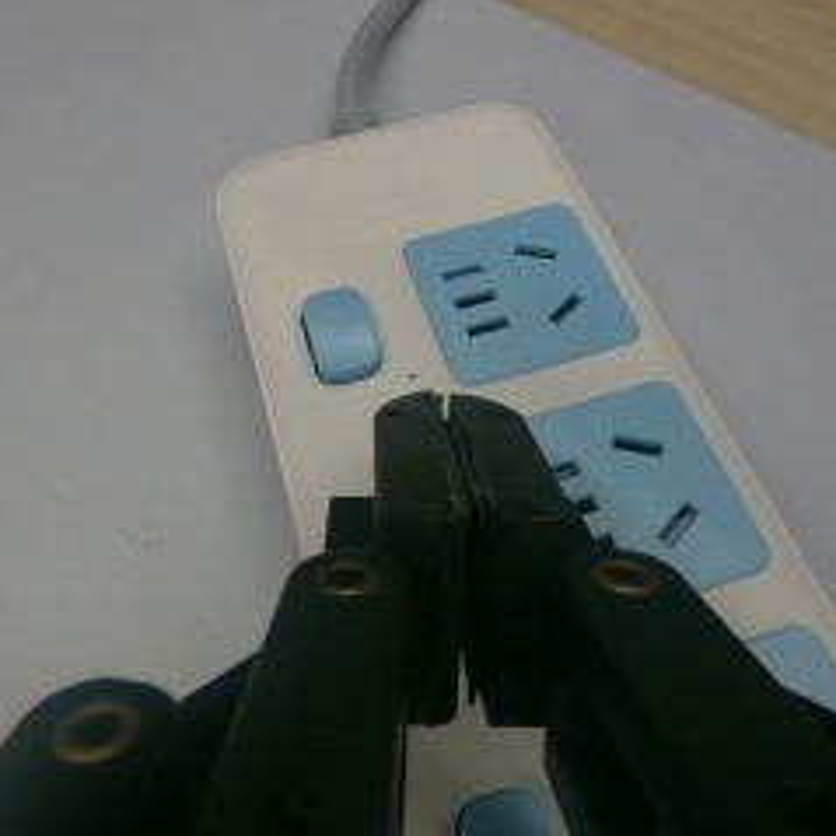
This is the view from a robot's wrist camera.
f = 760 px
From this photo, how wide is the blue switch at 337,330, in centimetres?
about 1.2 cm
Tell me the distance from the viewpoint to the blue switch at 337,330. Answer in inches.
about 5.2 in
